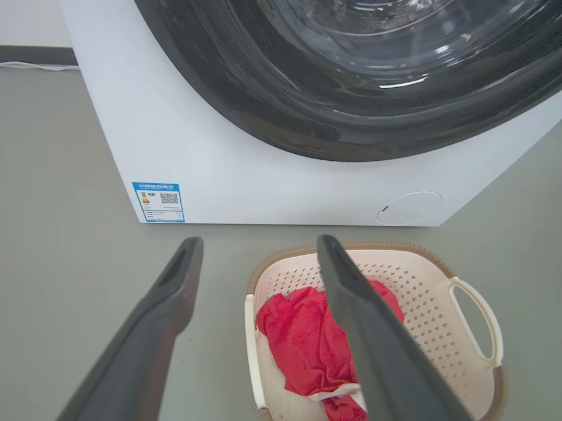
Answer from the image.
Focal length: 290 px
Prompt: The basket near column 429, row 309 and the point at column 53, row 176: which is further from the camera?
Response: The point at column 53, row 176 is further away.

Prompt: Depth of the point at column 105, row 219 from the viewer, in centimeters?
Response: Looks like 53.0 centimeters.

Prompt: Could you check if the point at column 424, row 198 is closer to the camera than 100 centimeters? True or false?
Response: True

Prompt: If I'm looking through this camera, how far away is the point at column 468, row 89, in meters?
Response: Approximately 0.345 meters.

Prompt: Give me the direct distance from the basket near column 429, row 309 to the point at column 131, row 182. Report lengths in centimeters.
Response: The distance is about 49.1 centimeters.

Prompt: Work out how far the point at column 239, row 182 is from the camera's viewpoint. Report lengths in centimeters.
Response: The depth is 44.8 centimeters.

